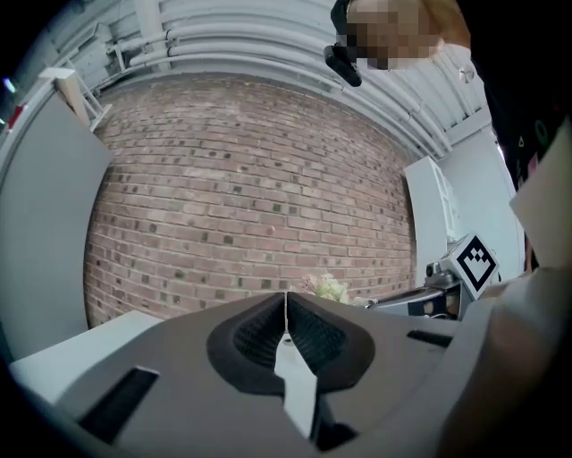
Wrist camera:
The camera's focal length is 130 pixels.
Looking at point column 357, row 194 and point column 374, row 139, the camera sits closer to point column 357, row 194.
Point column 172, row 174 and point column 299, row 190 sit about 65.9 centimeters from each other.
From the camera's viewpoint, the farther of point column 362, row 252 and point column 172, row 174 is point column 362, row 252.
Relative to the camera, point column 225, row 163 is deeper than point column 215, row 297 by 11.0 centimeters.
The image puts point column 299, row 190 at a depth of 69.7 centimeters.
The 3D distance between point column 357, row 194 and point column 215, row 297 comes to 97.6 centimeters.
